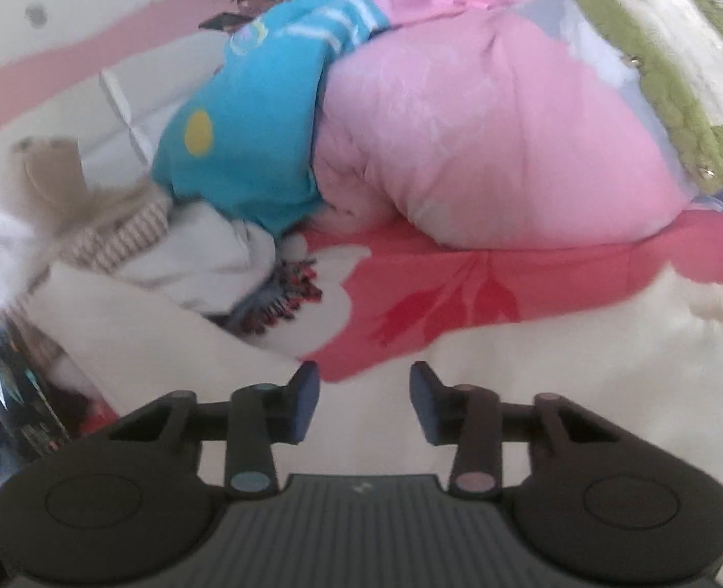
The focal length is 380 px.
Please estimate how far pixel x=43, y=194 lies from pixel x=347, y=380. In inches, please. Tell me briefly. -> In the real scene, pixel x=43, y=194 and pixel x=347, y=380 are separated by 15.2 inches, point to point.
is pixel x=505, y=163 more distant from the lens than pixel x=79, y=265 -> no
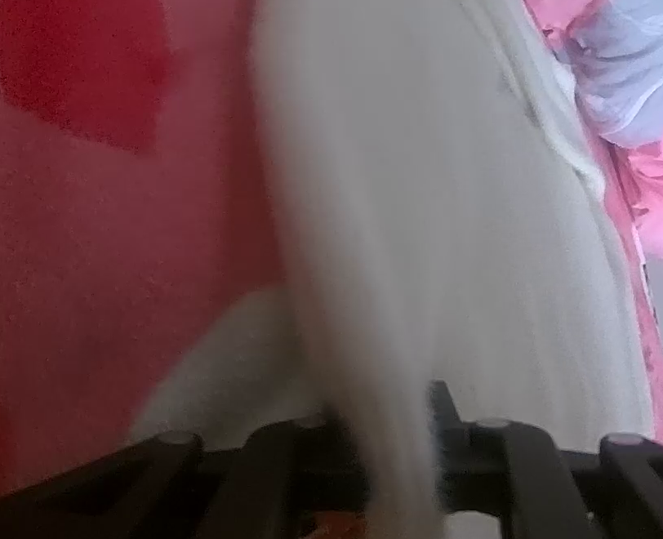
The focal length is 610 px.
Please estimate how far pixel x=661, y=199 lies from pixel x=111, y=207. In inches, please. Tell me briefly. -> In the real scene, pixel x=661, y=199 and pixel x=111, y=207 are separated by 42.0 inches, point to point.
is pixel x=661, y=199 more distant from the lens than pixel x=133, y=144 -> yes
